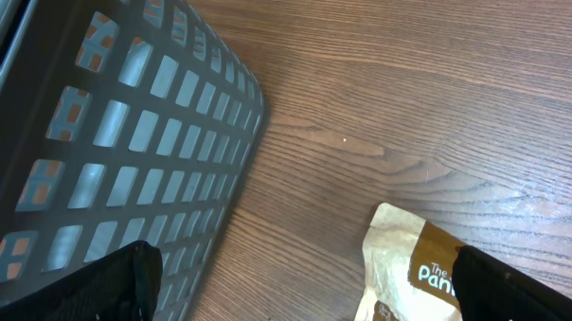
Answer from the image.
Is the grey plastic lattice basket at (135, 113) within a radius of 10 cm around the gripper fingertips?
Answer:
Nope.
How close are the fingertips to the brown snack bag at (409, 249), distance-wise (cm)? Tell me briefly.
Answer:
Estimated at 19.6 cm.
